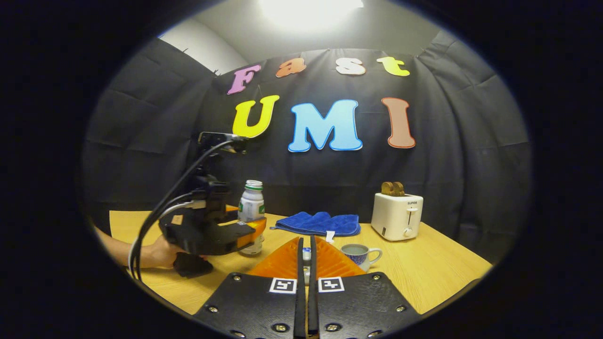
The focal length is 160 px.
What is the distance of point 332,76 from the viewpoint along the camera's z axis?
72.8 centimetres

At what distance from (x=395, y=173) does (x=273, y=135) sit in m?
0.651

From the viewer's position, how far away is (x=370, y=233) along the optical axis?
481 mm

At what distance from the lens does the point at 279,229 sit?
53.8cm

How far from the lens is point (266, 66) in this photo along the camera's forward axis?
87.6 cm

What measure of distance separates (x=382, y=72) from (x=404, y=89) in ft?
0.650

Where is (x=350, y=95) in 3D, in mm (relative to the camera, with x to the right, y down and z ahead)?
(266, -477, 681)

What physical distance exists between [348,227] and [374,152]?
0.395 meters

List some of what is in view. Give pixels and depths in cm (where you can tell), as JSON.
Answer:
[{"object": "bottle", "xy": [251, 205], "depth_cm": 27.3}, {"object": "white toaster", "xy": [398, 214], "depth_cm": 37.0}, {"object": "blue cloth", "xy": [318, 223], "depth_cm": 51.0}, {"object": "teapot lid", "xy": [306, 255], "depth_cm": 10.4}, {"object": "wooden table", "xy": [438, 273]}]

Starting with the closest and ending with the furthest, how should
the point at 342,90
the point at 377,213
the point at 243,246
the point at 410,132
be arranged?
the point at 243,246
the point at 377,213
the point at 410,132
the point at 342,90

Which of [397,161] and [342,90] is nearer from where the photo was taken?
[397,161]

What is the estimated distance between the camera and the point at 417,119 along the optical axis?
22.60 inches

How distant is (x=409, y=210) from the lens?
35.0 centimetres

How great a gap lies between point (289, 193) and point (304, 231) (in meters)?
0.271

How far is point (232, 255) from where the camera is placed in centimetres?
28.8

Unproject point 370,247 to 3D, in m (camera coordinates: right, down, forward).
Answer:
(0.203, 0.249, 0.360)

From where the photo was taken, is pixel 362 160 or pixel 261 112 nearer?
pixel 362 160

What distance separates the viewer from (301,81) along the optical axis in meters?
0.776
